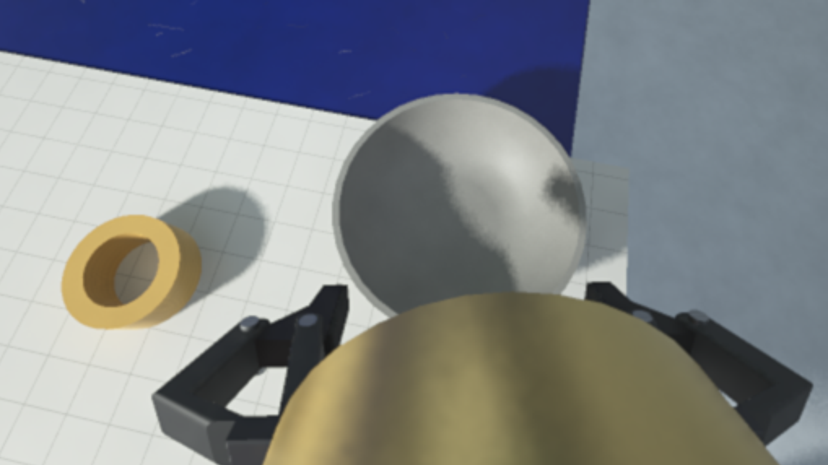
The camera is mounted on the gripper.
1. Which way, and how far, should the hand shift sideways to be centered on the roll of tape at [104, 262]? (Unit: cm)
left 16.1
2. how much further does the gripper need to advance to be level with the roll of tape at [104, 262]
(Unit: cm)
5.8
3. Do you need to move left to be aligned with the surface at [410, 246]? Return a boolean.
True
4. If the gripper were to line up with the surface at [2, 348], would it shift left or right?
left
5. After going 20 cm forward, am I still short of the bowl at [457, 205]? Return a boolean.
False
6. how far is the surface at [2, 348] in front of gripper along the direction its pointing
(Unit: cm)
4.1
